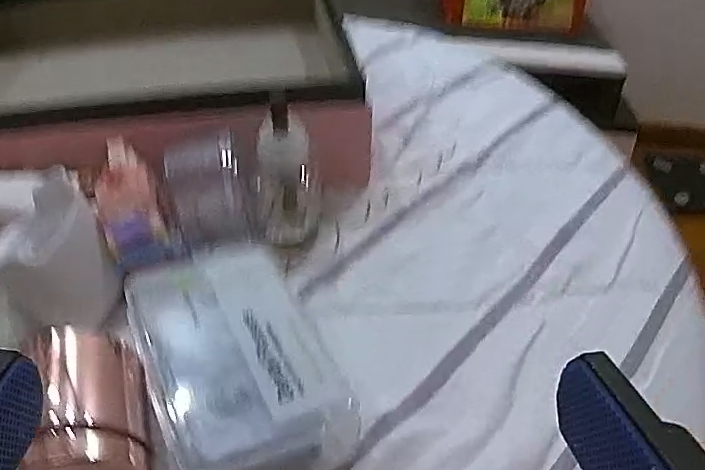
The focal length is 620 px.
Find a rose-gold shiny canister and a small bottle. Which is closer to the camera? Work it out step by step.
Rose-gold shiny canister: pixel (88, 461), depth ≈ 15.4 cm
Small bottle: pixel (288, 181), depth ≈ 26.4 cm
Depths: 15.4 < 26.4
Answer: rose-gold shiny canister
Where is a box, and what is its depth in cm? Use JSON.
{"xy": [155, 59], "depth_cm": 44.8}
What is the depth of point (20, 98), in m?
0.407
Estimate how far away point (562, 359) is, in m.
0.216
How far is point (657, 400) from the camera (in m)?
0.193
